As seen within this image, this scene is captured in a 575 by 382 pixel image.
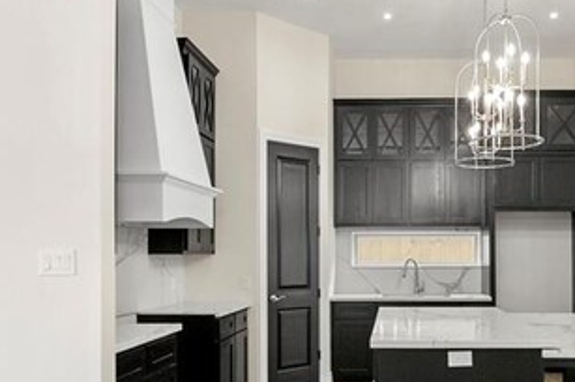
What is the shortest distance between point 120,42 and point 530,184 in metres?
4.21

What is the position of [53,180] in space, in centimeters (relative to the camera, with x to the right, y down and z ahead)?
(-102, -4, 308)

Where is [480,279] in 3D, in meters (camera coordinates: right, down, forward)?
(2.10, 0.96, 6.81)

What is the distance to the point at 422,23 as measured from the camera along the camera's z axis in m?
6.05

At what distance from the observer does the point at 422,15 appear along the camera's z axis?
586 centimetres

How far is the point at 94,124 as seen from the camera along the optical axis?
10.1 ft

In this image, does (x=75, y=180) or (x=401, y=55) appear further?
(x=401, y=55)

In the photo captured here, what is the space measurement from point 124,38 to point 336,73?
3.39 meters

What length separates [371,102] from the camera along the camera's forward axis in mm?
6785

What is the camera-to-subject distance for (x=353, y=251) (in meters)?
7.05

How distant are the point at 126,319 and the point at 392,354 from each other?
7.14 ft

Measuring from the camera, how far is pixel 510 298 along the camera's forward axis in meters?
6.82

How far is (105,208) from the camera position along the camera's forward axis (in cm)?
311

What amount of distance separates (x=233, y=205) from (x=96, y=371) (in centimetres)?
305

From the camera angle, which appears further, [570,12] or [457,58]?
[457,58]

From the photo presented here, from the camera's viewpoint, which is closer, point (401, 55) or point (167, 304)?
point (167, 304)

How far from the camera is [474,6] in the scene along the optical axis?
5547mm

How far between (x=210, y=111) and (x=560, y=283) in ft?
13.4

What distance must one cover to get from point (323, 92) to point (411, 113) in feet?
3.18

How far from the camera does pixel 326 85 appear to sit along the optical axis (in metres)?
6.55

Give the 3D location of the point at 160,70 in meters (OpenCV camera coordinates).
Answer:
(-0.77, -0.75, 4.30)

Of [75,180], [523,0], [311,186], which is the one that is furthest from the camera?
[311,186]

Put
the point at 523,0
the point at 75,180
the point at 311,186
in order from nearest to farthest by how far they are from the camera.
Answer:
the point at 75,180 → the point at 523,0 → the point at 311,186
